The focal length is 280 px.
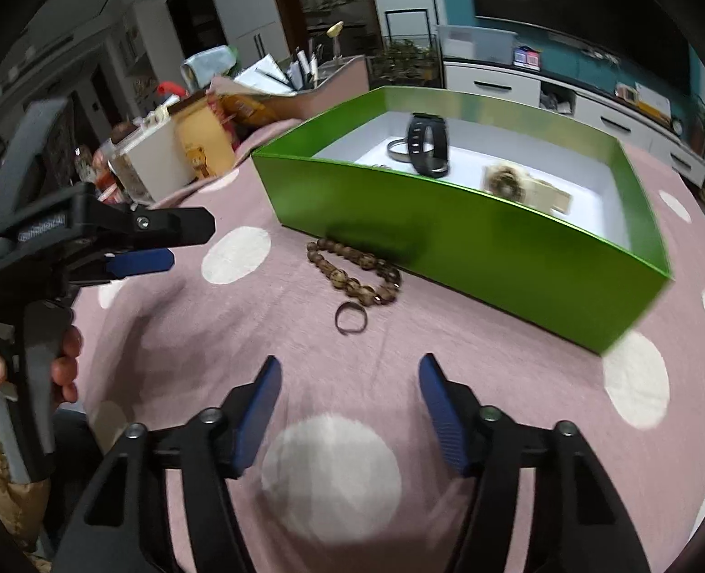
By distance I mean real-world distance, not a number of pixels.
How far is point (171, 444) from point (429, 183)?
0.476ft

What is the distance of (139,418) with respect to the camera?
14.4 centimetres

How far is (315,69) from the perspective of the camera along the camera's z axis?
1.261ft

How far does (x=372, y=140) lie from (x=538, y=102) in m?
1.649

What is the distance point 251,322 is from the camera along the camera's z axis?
182 mm

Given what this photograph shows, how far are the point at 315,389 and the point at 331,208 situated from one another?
115 mm

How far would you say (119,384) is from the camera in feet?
0.540

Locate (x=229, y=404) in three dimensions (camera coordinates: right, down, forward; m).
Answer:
(-0.041, 0.040, 0.082)

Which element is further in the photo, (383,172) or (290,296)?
(290,296)

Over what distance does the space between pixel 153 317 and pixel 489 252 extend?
26.3 centimetres

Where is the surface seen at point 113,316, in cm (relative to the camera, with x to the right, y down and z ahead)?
(-25.6, 3.2, 21.8)

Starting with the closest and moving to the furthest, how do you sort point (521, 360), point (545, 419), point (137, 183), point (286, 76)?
point (545, 419) → point (521, 360) → point (137, 183) → point (286, 76)

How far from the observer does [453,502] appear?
0.095 meters

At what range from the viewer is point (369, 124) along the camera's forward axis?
28.6cm

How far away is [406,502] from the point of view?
0.327 feet

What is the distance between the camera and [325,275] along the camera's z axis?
0.196 metres

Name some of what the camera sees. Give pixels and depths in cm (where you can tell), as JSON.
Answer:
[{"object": "wooden bead bracelet", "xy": [356, 273]}, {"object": "green box", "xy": [469, 230], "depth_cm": 12.7}, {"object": "dull metal ring", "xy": [350, 317]}]

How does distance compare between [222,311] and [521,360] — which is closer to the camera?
[521,360]
